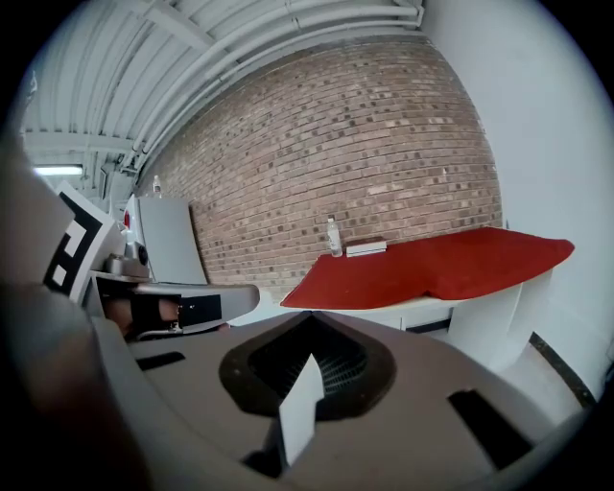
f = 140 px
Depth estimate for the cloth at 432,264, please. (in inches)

Approx. 16.6 in

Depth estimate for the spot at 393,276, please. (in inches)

Approx. 16.9 in

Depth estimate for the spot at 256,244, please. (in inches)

Approx. 44.3 in

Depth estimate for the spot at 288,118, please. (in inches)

Approx. 33.8 in

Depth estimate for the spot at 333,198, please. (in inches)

Approx. 35.5 in

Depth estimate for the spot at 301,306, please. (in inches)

Approx. 15.4 in

